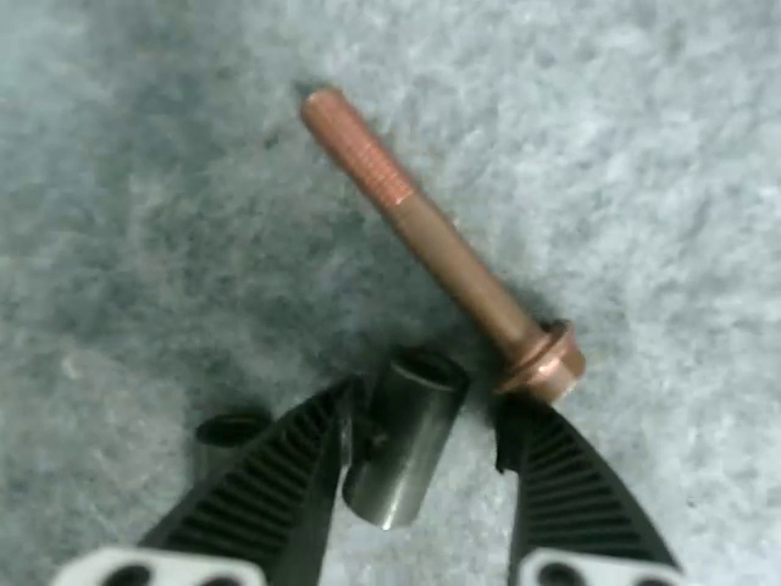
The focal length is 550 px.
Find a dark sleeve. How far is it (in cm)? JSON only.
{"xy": [409, 434], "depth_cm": 11.4}
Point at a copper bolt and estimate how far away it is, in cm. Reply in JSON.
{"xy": [427, 238], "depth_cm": 12.0}
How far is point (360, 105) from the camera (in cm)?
12.2
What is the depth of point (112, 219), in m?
0.134
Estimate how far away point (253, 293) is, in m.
0.135
